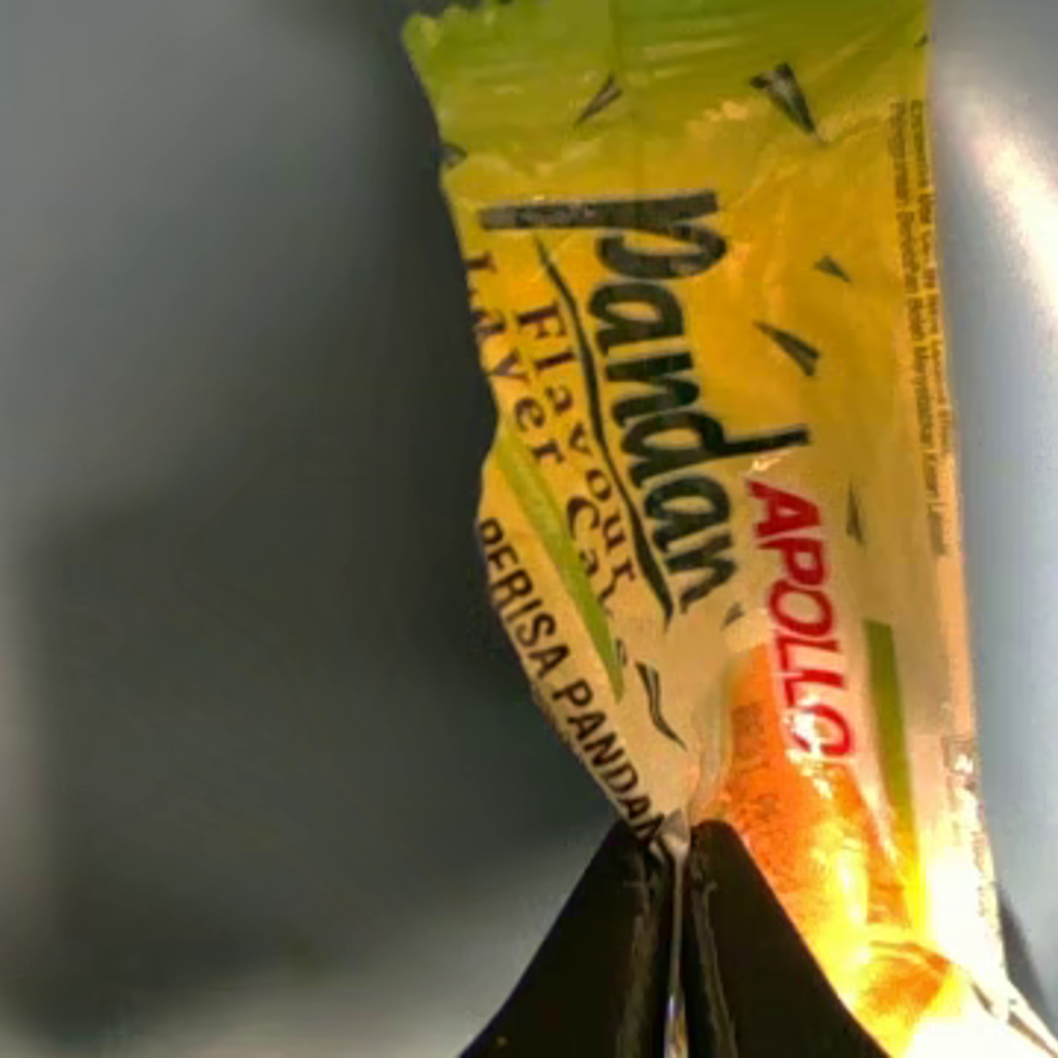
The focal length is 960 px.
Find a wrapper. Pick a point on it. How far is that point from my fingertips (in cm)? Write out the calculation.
Where the fingertips would meet: at (653, 869), depth ≈ 9.5 cm
Wrapper: at (692, 195), depth ≈ 9.0 cm
Ahead = object depth - fingertip depth = 9.0 - 9.5 = -0.5 cm
Right of the fingertips ≈ 0.4 cm
Down from the fingertips ≈ -6.5 cm
Distance = sqrt(ahead^2 + right^2 + down^2) = sqrt((-0.5)^2 + 0.4^2 + (-6.5)^2) = 6.5 cm
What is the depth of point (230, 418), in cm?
8.9
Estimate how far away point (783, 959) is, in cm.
6.5
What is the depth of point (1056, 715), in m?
0.120
